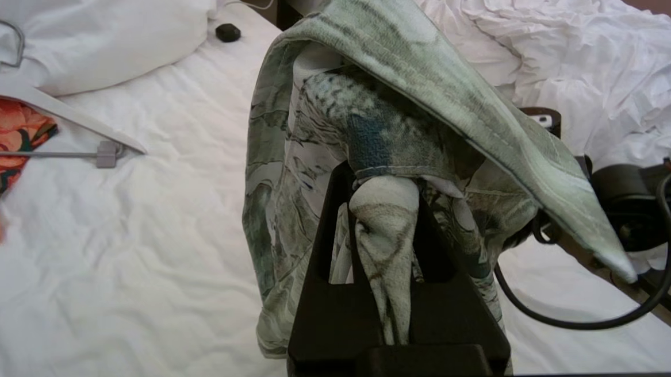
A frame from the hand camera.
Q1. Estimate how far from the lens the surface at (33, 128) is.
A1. 0.629m.

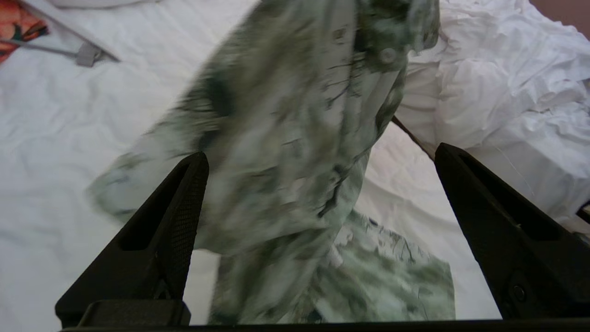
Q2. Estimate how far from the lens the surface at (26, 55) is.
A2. 0.569m.

